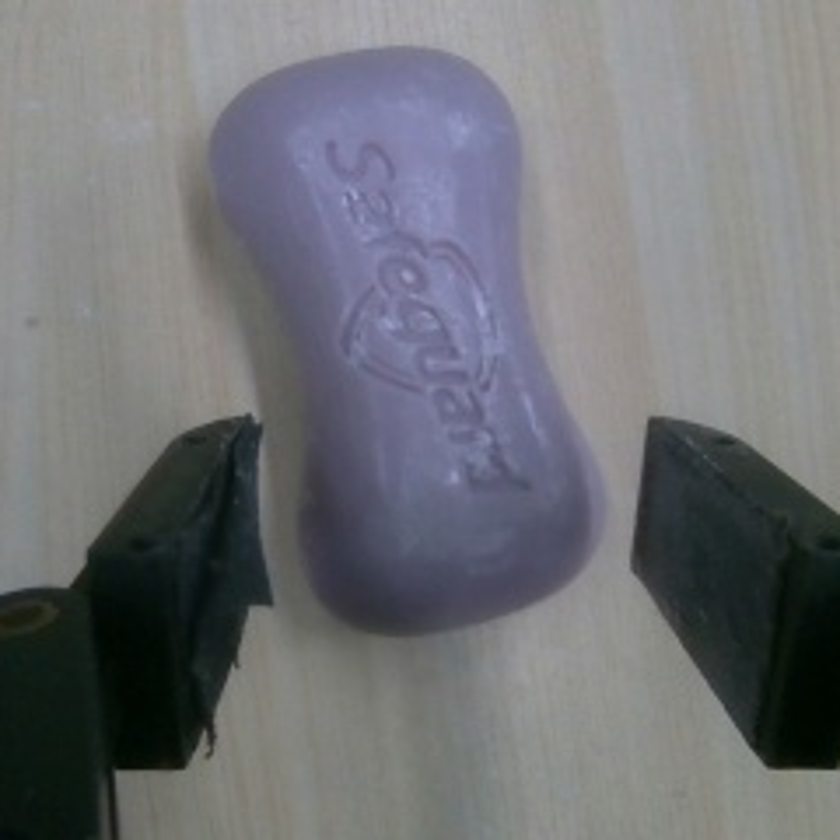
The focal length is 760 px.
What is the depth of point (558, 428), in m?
0.117
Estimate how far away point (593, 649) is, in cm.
15.0
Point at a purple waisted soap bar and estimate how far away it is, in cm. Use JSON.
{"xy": [362, 145], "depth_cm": 11.4}
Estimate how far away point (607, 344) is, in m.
0.150
